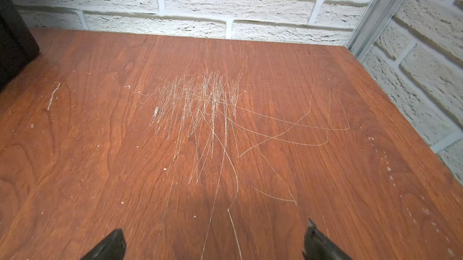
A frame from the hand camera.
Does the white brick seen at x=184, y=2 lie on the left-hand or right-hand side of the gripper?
Left, judging by the image.
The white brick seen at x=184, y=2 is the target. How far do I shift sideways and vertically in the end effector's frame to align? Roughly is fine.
Move the gripper 3 inches left and 6 inches up.
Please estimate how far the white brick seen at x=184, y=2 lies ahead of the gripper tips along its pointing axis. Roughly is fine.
The white brick seen at x=184, y=2: 13 inches.
